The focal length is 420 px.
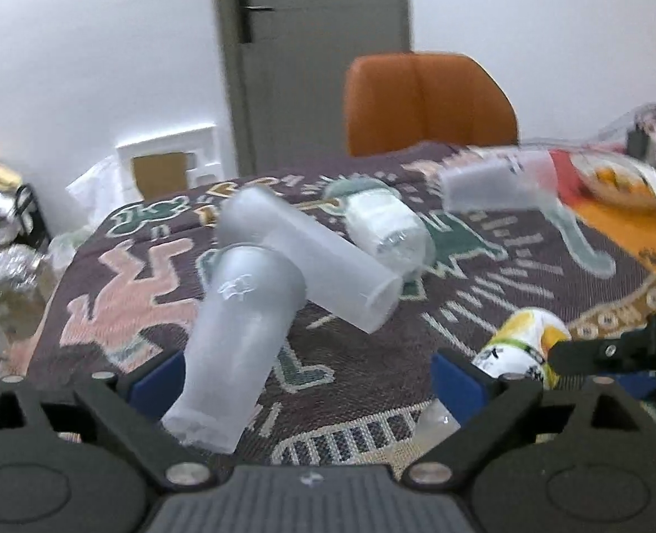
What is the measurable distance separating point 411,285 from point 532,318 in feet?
0.496

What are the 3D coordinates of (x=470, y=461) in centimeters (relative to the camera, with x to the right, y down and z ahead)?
(2.5, 3.4, 6.4)

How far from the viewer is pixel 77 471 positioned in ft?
0.173

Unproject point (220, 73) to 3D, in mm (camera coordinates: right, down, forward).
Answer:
(-452, -819, 1577)

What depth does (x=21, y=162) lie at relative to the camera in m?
1.458

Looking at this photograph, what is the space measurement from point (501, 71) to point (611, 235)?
1003 mm

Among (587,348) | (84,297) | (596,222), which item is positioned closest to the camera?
(587,348)

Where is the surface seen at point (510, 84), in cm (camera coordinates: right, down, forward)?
(62.5, -61.0, 120.7)

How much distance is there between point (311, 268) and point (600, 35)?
1037mm

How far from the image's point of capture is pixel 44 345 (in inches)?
13.60

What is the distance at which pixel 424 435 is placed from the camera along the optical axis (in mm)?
260

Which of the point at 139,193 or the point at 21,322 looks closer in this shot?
the point at 21,322

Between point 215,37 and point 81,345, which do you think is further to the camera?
point 215,37

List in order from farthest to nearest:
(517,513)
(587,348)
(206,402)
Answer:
(206,402) → (587,348) → (517,513)

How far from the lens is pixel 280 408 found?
0.292 metres

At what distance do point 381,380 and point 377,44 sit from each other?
1785 millimetres

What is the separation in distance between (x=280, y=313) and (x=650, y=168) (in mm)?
791

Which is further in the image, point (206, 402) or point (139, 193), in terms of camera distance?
point (139, 193)

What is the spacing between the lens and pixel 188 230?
52.0 centimetres

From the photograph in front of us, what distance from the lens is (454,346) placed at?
1.101ft

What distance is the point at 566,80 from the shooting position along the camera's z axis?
3.145ft

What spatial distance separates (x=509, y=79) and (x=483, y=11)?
275mm

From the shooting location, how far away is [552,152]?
2.401ft
